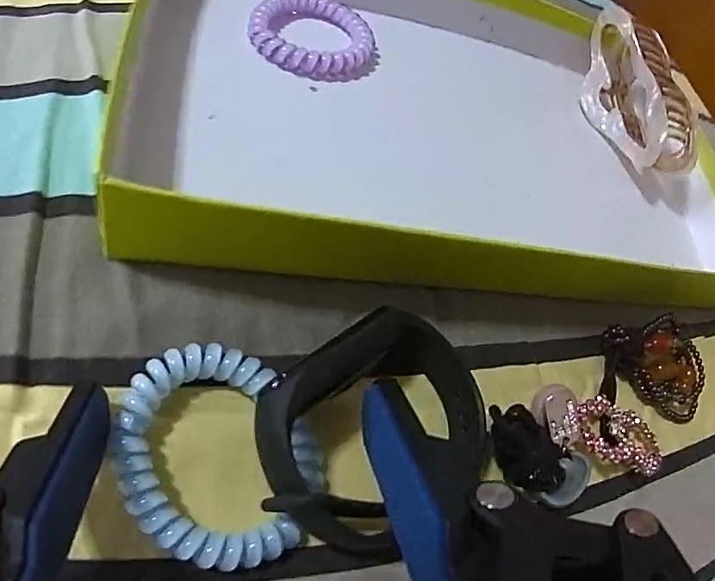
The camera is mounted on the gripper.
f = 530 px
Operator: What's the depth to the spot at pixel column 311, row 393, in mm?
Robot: About 118 mm.
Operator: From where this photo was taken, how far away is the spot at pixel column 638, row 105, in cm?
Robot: About 21.8 cm.
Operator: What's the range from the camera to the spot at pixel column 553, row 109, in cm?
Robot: About 23.9 cm.
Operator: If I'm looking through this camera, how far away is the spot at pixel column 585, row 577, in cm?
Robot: About 7.5 cm.
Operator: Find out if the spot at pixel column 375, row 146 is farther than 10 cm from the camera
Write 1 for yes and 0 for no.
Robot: 1
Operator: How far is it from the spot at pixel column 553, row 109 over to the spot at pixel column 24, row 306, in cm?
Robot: About 24.0 cm.
